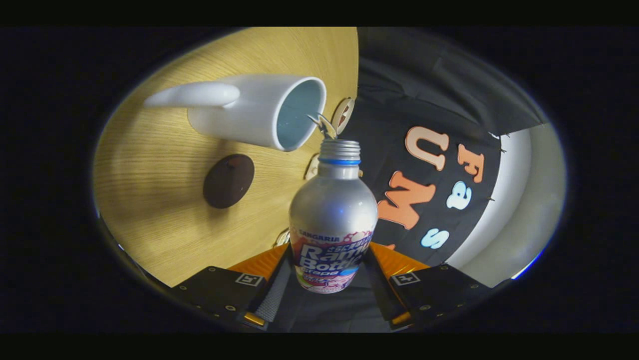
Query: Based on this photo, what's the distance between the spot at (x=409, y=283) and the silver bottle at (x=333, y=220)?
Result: Estimated: 6.7cm.
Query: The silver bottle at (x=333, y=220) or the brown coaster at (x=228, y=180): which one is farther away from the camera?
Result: The more distant is the brown coaster.
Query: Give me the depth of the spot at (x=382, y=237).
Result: Somewhere near 79.9cm.
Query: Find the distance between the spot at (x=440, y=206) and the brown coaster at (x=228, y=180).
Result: About 101.2cm, straight-line.
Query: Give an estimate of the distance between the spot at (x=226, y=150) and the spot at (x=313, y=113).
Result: My estimate is 11.9cm.
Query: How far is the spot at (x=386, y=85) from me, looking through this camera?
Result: The spot at (x=386, y=85) sits about 76.2cm away.
